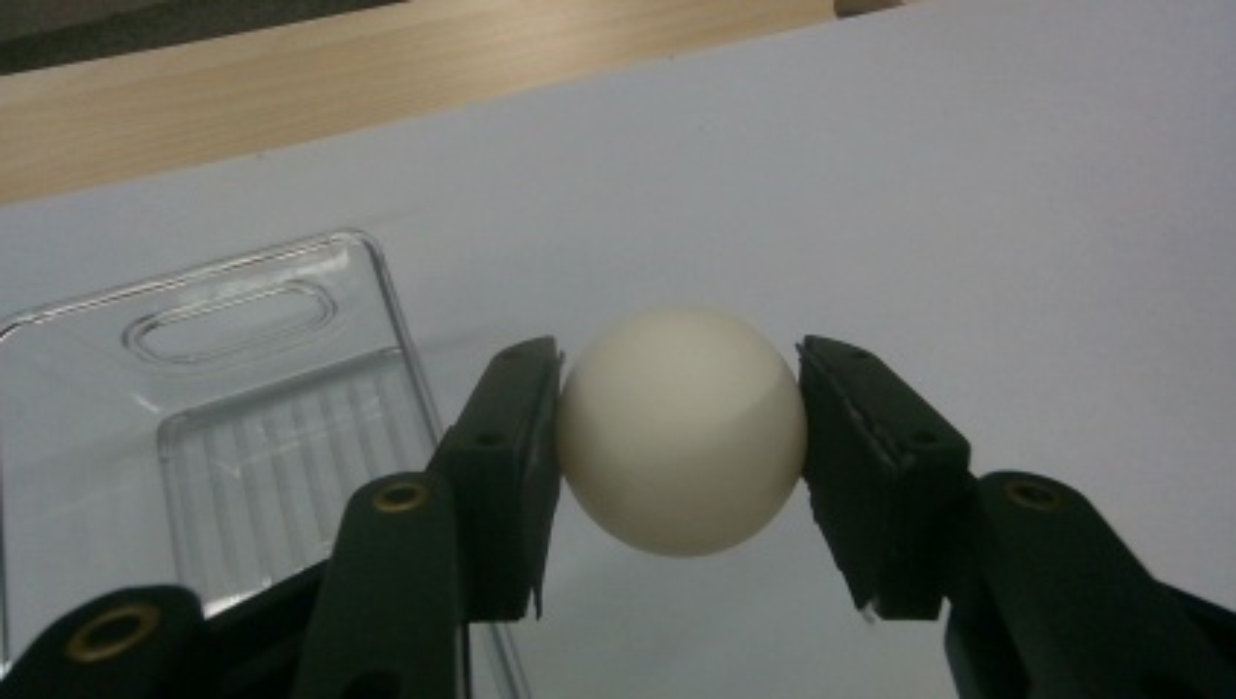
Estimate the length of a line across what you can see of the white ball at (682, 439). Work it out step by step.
True span ≈ 3.6 cm
Opposite edges: (682, 310), (682, 554)
Span in the image = 554 - 310 = 244 px
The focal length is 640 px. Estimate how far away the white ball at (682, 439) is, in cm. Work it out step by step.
Distance from the camera = focal length * true span / span in the image = 640 * 3.6 / 244 = 9.4 cm
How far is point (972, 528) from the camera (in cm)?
6.7
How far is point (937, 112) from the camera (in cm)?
32.5
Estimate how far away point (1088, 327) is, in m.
0.281
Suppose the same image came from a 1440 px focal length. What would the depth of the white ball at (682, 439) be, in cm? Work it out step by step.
Distance from the camera = focal length * true span / span in the image = 1440 * 3.6 / 244 = 21.2 cm
